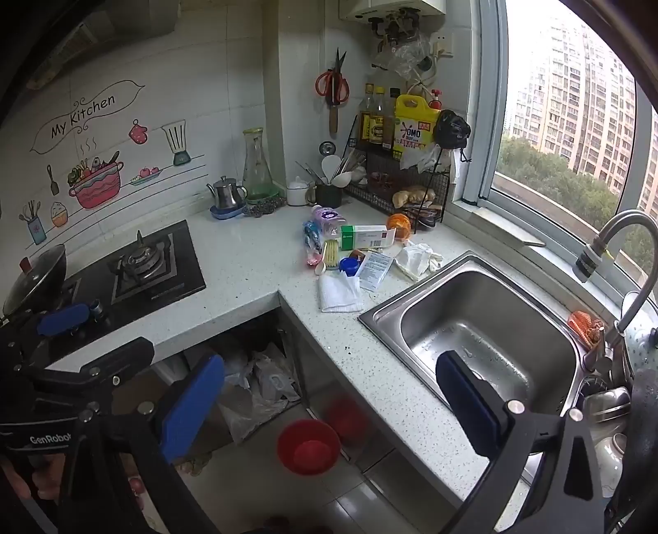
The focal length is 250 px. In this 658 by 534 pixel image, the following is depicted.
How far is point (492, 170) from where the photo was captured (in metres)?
0.572

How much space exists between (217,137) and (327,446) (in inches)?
48.23

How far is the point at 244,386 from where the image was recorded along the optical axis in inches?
28.33

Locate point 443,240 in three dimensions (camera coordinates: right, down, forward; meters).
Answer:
(0.316, -0.111, 0.647)

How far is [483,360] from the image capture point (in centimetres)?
55.8

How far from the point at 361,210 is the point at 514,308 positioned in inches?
21.20

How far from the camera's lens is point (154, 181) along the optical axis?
0.640 metres

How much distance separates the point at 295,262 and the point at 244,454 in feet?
2.812

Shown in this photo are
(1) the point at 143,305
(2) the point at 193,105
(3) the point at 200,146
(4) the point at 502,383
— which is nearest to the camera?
(1) the point at 143,305

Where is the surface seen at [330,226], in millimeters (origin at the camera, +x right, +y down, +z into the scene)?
(-2, -135, 619)

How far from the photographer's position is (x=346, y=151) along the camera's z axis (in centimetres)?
80.6

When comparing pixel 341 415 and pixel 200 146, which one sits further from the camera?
pixel 200 146

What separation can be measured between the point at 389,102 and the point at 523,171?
0.455 metres

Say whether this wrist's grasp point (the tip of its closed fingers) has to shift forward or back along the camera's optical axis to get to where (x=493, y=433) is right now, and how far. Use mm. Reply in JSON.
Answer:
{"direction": "back", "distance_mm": 72}

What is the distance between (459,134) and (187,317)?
2.428 feet

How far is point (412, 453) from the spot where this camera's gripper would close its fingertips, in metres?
0.252

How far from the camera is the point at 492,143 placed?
525 mm

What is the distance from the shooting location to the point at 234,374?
0.700m

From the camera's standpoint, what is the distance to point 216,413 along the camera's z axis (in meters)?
0.735

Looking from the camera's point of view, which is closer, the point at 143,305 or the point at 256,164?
the point at 143,305

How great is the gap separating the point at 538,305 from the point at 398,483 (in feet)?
1.821

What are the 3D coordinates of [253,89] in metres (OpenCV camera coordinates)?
(-0.267, -0.657, 0.647)

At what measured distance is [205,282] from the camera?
50.8cm

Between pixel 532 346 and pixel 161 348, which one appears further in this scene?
pixel 532 346

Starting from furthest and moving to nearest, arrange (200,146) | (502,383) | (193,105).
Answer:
1. (200,146)
2. (193,105)
3. (502,383)

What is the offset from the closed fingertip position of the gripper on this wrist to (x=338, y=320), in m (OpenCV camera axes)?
(0.012, 0.034, 0.305)

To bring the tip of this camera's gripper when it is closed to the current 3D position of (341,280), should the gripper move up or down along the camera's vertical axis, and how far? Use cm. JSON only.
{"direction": "up", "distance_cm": 3.6}
